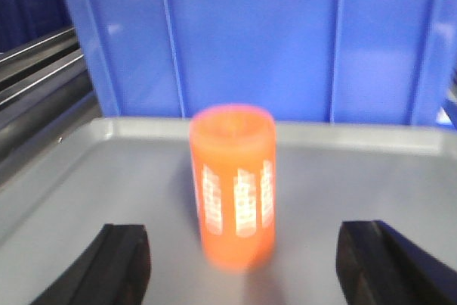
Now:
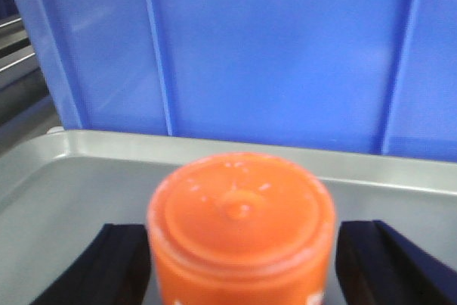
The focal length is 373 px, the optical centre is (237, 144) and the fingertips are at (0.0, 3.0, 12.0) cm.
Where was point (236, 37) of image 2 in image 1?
[227, 43]
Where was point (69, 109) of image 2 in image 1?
[111, 100]
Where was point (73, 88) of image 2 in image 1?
[113, 82]
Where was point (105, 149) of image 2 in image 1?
[138, 129]
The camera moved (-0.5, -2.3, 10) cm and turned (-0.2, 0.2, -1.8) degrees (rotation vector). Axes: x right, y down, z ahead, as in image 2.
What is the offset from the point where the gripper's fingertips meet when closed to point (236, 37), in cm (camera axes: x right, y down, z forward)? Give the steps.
In image 1: (227, 43)
Lens distortion: small
Corrected for the turn = (227, 43) rotated by (0.2, -0.2, 1.8) degrees = (229, 41)
Parallax in x = 229 - 236 = -7 px, too small to triangulate
Depth by eye ≈ 22.5 cm
Right of the camera = (x - centre x) * depth / focal length = (236 - 237) * 22.5 / 373 = -0.1 cm
Down from the camera = (y - centre y) * depth / focal length = (37 - 144) * 22.5 / 373 = -6.5 cm
From the fingertips = (right, down, depth) - fingertips = (-0.1, -6.5, 22.5) - (0.0, 3.0, 12.0) = (-0.1, -9.5, 10.5) cm
Between the fingers? no
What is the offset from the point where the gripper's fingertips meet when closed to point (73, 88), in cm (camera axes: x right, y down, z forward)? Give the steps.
In image 1: (113, 82)
Lens distortion: small
Corrected for the turn = (113, 82) rotated by (0.2, -0.2, 1.8) degrees = (114, 77)
Parallax in x = 114 - 73 = 41 px
Pixels from centre = 114 - 237 = -123 px
Depth = (focal length * move right - pixels from centre * move ahead) / parallax = (373 * (-0.5) - (-123) * 10) / 41 = (-186.5 - (-1230)) / 41 = 1043.5 / 41 = 25.5 cm
Right of the camera = (x - centre x) * depth / focal length = (73 - 237) * 25.5 / 373 = -11.2 cm
Down from the camera = (y - centre y) * depth / focal length = (88 - 144) * 25.5 / 373 = -3.8 cm
From the fingertips = (right, down, depth) - fingertips = (-11.2, -3.8, 25.5) - (0.0, 3.0, 12.0) = (-11.2, -6.8, 13.5) cm
Between the fingers? no
